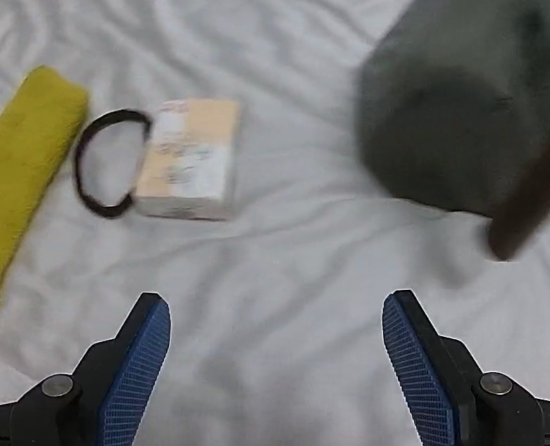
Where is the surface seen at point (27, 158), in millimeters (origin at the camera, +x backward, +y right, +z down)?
(-212, -138, -33)

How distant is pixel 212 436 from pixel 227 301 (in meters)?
0.06

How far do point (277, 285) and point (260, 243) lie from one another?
0.074 ft

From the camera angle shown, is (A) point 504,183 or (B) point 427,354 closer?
(B) point 427,354

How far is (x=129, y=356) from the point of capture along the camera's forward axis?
84 millimetres

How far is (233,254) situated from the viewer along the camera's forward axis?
20.3cm

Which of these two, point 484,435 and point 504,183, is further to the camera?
point 504,183

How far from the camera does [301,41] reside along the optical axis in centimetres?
26.6

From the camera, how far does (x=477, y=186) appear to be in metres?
0.19

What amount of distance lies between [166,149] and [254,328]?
0.10 meters

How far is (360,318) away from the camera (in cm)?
18.9

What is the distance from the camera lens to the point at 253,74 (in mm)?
253

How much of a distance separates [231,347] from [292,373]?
29 millimetres

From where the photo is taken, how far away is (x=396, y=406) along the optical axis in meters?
0.17

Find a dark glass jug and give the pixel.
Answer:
[517, 60]

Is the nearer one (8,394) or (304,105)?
(8,394)

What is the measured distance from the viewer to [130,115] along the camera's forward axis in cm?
24.0

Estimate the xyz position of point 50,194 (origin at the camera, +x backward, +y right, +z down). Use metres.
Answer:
(-0.216, -0.124, -0.013)
